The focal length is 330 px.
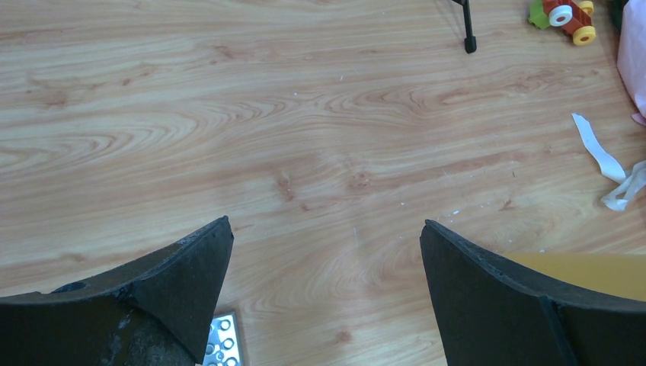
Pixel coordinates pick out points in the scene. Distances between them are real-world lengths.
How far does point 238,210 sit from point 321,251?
0.326ft

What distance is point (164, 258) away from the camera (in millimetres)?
94

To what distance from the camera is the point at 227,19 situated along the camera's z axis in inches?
15.93

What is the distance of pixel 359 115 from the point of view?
409 millimetres

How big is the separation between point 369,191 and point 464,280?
0.286 metres

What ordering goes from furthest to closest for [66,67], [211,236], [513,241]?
[513,241], [66,67], [211,236]

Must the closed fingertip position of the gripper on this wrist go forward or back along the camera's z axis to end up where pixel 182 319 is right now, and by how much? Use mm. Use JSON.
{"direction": "back", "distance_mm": 52}

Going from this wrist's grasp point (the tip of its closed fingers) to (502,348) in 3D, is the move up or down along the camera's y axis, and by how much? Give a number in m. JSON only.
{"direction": "down", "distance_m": 0.022}

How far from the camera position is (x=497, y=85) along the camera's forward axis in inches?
18.34

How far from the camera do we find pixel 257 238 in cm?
34.9

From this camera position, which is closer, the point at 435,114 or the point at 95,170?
the point at 95,170

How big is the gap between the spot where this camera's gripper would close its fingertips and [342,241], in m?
0.222

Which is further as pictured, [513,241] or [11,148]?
[513,241]

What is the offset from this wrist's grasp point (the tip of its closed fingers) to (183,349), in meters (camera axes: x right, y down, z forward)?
(-0.042, 0.032, -0.051)

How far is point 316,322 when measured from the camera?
13.40 inches

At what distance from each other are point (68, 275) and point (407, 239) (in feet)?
1.129

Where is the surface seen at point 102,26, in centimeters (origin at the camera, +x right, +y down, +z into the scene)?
(-25.8, -18.2, 37.0)

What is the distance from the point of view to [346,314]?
0.348 m

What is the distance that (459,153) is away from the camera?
0.425 metres

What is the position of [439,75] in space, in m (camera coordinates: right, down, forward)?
(0.151, -0.151, 0.449)

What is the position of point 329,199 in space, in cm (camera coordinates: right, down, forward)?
(0.1, 1.5, 37.5)

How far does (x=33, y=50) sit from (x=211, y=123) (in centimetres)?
20.0

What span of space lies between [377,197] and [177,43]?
29.7 centimetres

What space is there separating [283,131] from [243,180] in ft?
0.241

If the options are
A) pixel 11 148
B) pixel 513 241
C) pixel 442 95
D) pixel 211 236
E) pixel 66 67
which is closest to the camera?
pixel 211 236

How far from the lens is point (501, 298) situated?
0.265ft
